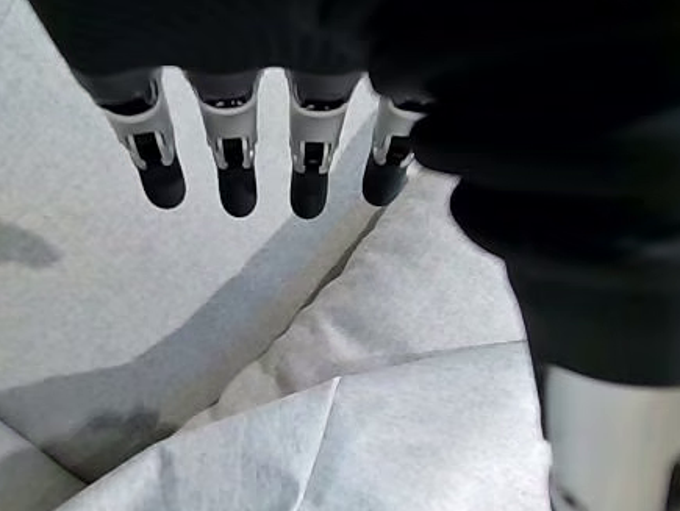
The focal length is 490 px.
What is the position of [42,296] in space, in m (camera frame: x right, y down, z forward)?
(-0.178, 0.024, 0.281)

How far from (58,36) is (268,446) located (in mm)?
148

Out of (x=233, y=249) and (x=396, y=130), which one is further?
(x=233, y=249)

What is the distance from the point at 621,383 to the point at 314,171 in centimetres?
12.2

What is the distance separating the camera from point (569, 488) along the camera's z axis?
8.1 cm

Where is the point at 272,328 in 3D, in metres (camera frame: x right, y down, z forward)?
(-0.046, 0.050, 0.327)

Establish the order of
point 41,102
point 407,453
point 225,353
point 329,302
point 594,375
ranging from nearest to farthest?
point 594,375, point 407,453, point 41,102, point 329,302, point 225,353

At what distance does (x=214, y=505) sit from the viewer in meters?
0.164

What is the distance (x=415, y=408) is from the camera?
0.194 m

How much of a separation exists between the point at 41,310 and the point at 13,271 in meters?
0.029

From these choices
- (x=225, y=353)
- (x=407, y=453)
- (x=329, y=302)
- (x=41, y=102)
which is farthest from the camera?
(x=225, y=353)

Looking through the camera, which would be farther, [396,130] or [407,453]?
[407,453]

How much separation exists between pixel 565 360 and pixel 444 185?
0.231 metres

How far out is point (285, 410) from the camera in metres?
0.190

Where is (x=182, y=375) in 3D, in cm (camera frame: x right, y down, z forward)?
(-10.9, 8.3, 32.3)

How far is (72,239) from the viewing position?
0.897 feet

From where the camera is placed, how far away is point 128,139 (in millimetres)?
138

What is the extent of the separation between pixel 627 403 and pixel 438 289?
0.182 m

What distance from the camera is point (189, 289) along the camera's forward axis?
1.015ft

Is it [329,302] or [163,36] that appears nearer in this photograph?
[163,36]

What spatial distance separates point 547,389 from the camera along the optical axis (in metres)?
0.080

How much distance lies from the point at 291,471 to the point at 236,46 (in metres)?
0.146

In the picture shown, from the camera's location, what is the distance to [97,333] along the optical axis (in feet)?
0.987
